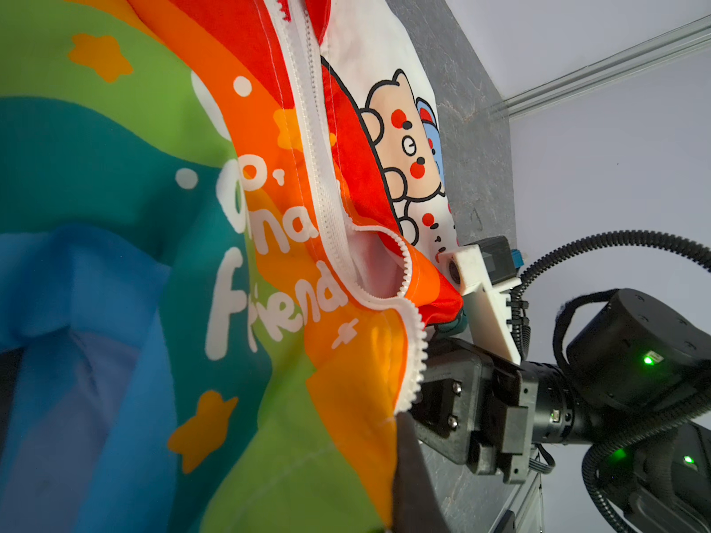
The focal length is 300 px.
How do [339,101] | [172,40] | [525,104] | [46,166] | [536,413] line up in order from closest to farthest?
[46,166] → [172,40] → [536,413] → [339,101] → [525,104]

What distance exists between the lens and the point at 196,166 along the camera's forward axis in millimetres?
126

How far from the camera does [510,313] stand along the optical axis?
0.620 feet

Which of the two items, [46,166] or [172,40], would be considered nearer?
[46,166]

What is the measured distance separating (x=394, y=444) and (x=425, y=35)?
43.9cm

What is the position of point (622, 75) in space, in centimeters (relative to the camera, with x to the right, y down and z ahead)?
(53.2, -35.6, 54.7)

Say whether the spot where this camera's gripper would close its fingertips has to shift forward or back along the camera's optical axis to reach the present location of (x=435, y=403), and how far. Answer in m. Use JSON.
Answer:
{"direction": "forward", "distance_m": 0.092}

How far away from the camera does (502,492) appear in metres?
0.441

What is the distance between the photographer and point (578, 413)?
0.599 ft

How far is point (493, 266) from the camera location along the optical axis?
0.628 ft

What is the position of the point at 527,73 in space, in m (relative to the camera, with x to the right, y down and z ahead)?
(0.367, -0.385, 0.603)

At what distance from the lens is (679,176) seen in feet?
1.603

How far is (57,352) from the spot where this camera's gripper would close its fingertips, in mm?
106

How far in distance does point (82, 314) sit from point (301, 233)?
0.092 meters

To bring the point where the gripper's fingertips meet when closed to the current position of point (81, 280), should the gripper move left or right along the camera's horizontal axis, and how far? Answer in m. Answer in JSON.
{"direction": "left", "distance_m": 0.093}

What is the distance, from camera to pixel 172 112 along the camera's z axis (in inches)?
4.76

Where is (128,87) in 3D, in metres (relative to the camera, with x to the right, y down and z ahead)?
(-0.078, -0.058, 0.110)

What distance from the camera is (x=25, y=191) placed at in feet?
0.301

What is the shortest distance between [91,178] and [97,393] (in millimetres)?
66

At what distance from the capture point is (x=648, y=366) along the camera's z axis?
5.99 inches

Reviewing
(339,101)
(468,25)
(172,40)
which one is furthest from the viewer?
(468,25)

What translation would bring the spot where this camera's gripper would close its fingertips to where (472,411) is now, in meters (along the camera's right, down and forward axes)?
(0.064, 0.032, 0.084)

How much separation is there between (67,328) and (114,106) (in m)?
0.069

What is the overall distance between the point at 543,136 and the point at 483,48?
0.232 m

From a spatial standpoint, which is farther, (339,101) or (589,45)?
(589,45)

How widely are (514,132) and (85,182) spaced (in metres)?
0.792

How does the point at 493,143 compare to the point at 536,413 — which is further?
the point at 493,143
